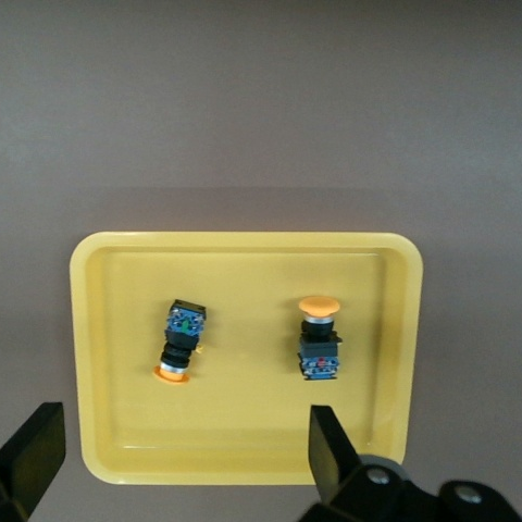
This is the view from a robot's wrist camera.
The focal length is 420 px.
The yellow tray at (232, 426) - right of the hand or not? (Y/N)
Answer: Y
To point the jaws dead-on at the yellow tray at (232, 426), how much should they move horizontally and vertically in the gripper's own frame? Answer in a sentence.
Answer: To center the yellow tray at (232, 426) on the tool axis, the gripper moves 1.1 inches right and 5.9 inches down.
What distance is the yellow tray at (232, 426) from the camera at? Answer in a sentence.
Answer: The camera sees the yellow tray at (232, 426) at a depth of 17.8 inches.
